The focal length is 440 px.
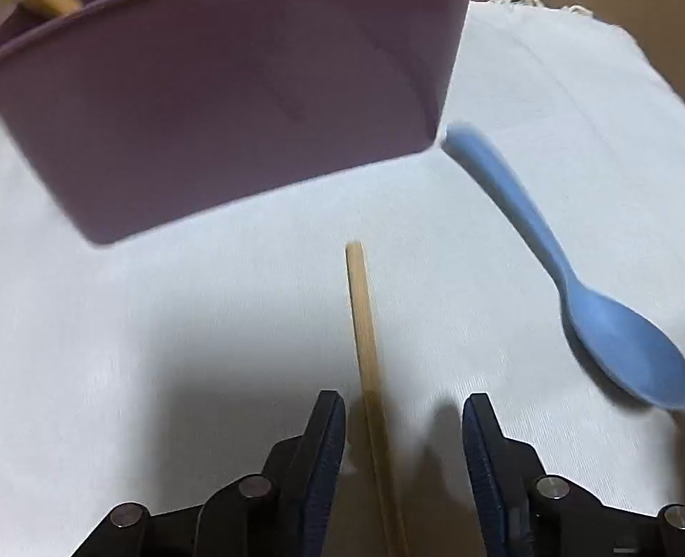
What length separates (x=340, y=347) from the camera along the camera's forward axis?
0.149 m

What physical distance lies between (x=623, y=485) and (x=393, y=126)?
0.169 meters

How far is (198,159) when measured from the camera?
158 mm

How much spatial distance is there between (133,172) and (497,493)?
0.158m

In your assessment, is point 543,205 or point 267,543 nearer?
point 267,543

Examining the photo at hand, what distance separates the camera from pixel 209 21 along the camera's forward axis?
0.113 metres

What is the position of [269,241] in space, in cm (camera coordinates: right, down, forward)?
(-2.9, -1.5, 17.3)

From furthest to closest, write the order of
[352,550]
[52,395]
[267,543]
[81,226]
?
[81,226] > [52,395] > [352,550] > [267,543]

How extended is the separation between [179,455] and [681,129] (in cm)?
33.2

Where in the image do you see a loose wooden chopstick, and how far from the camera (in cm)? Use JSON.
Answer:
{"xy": [382, 447], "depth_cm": 13.0}

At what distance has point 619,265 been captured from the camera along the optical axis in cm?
16.3

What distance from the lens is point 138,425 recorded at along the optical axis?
135mm

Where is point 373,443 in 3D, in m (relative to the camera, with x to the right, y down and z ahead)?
(0.009, 0.052, 0.131)

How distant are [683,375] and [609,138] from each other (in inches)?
5.82

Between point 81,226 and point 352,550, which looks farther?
point 81,226

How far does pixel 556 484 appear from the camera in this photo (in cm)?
7.2

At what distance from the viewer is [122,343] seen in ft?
0.496

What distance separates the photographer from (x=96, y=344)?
0.151 meters
